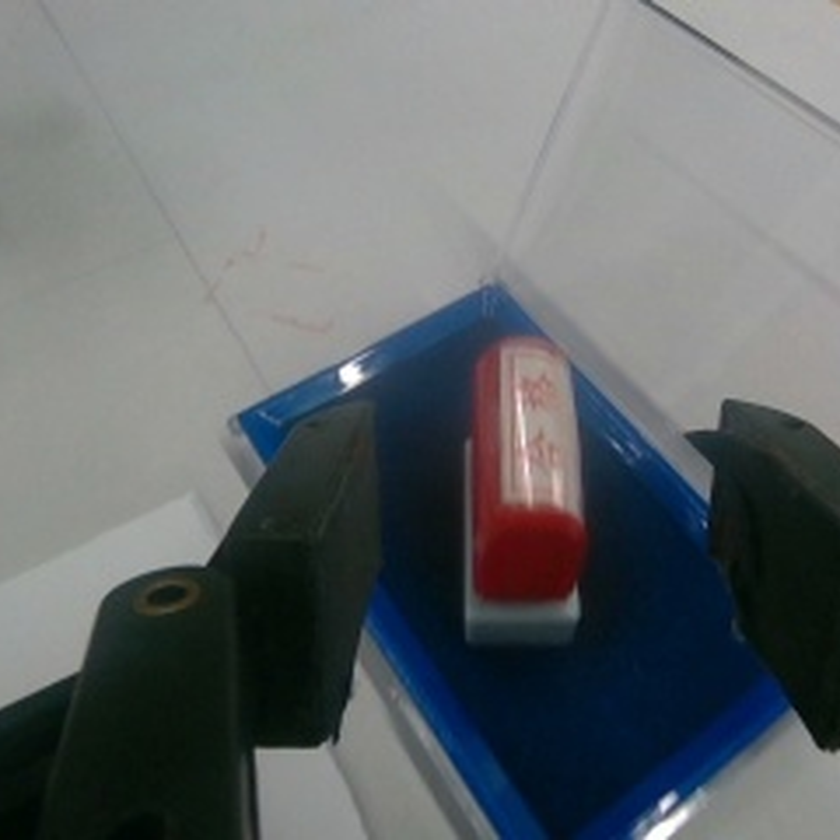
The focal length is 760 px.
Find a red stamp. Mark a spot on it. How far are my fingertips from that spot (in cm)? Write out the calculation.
Where the fingertips would meet: at (538, 463), depth ≈ 11.2 cm
Red stamp: at (530, 481), depth ≈ 14.0 cm
Forward = object depth − fingertip depth = 14.0 − 11.2 = 2.8 cm
Right of the fingertips ≈ 0.1 cm
Down from the fingertips ≈ 0.5 cm
Straight-line distance = √(forward² + right² + down²) = √(2.8² + 0.1² + 0.5²) = 2.8 cm
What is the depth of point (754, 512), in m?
0.089
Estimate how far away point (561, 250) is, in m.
0.247
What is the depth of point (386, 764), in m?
0.166
